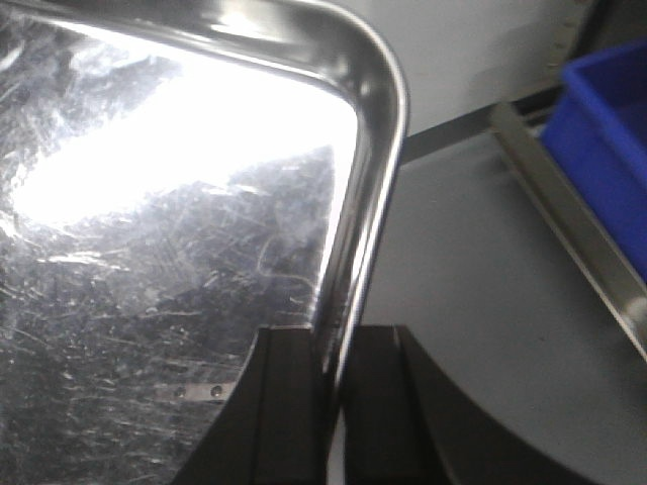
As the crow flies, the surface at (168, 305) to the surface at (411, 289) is 922 mm.
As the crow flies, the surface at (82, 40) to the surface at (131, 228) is 70 mm.
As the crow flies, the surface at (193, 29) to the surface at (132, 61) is 22 mm.
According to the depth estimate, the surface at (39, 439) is 140 mm from the camera.
